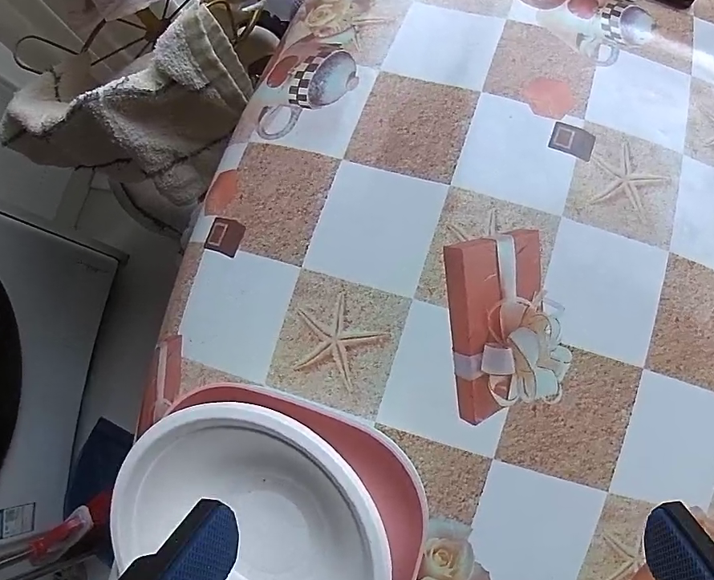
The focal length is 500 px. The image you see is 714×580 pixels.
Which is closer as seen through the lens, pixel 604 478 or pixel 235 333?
pixel 604 478

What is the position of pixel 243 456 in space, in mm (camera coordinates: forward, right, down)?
(200, -50, 69)

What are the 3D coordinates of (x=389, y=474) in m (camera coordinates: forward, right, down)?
(0.196, 0.012, 0.076)

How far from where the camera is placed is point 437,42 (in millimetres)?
266

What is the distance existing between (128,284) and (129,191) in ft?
1.114

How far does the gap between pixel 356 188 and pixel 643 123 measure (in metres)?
0.162

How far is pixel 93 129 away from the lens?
0.354 metres

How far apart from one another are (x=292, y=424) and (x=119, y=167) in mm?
374

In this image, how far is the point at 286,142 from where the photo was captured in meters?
0.268

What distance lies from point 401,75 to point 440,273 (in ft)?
0.397

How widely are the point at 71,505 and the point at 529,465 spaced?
3.092 feet

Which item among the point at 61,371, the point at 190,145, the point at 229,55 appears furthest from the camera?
the point at 61,371

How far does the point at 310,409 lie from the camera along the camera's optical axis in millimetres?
213

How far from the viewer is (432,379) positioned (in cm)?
22.9

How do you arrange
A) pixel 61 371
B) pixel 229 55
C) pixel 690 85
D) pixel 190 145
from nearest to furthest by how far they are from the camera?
1. pixel 690 85
2. pixel 229 55
3. pixel 190 145
4. pixel 61 371

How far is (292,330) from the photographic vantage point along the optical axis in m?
0.247

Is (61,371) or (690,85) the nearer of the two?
(690,85)

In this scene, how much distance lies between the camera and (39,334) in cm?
70.1

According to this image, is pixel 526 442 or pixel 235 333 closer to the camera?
pixel 526 442

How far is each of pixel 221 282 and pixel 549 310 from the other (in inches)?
6.63

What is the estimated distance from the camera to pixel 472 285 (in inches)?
9.19

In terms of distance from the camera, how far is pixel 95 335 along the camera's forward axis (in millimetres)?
842

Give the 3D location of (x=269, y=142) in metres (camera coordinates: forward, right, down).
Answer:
(0.270, -0.051, -0.084)
